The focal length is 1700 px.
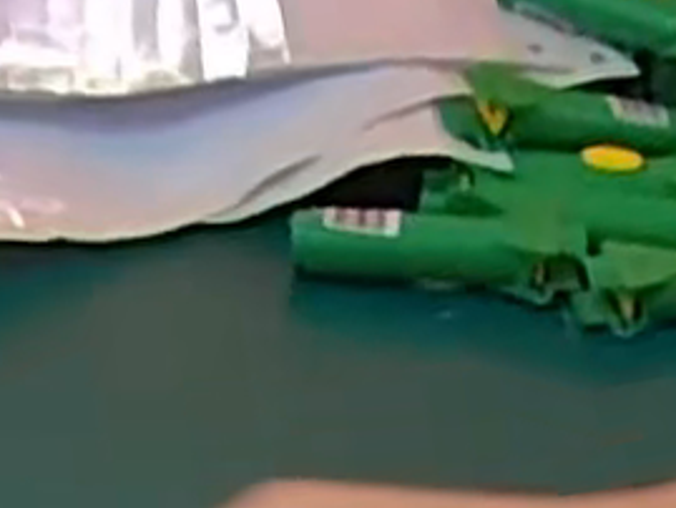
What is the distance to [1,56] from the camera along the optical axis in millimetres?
542

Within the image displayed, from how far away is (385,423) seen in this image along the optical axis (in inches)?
18.69

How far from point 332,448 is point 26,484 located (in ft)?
0.283

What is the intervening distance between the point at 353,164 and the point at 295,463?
0.281 feet

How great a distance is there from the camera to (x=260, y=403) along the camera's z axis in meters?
0.476

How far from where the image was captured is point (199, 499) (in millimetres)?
472

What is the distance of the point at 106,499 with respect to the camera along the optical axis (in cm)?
46.4

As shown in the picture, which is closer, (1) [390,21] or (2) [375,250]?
(2) [375,250]

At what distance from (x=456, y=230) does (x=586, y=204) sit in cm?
4.0

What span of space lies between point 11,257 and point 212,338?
2.39 inches

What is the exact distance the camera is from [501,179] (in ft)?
1.584

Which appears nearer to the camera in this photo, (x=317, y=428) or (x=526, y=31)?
(x=317, y=428)

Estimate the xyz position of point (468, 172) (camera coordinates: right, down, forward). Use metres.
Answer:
(0.036, -0.023, 0.484)

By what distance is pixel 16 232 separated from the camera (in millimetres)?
468

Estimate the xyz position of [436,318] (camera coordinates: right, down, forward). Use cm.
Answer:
(2.6, 1.8, 46.7)

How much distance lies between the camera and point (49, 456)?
1.514 feet

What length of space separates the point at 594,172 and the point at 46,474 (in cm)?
17.6

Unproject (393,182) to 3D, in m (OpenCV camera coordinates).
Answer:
(0.015, -0.020, 0.482)

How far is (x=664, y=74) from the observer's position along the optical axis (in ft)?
1.764

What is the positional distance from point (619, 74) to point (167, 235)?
0.151m

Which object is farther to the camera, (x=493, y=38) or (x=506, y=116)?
(x=493, y=38)
